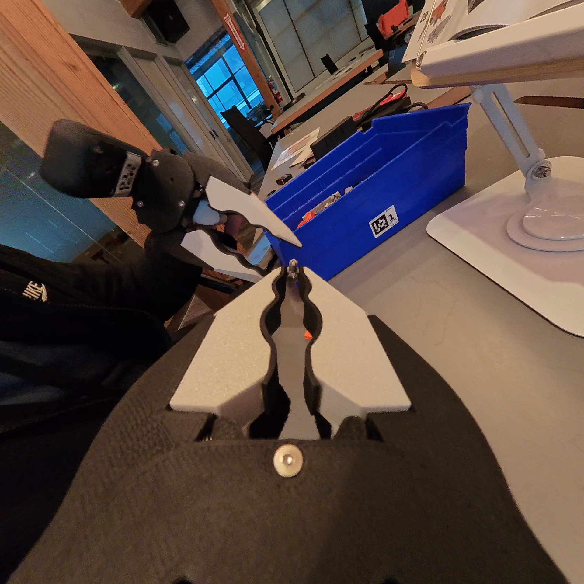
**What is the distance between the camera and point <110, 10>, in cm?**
I'd estimate 324.4 cm.

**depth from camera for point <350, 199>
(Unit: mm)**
305 mm or so.

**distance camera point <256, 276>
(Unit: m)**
0.234 m, roughly.

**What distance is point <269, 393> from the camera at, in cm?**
It's 7.3 cm away.

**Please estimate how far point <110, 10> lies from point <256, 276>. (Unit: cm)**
Estimated: 533.3 cm.

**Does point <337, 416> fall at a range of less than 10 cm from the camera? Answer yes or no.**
yes

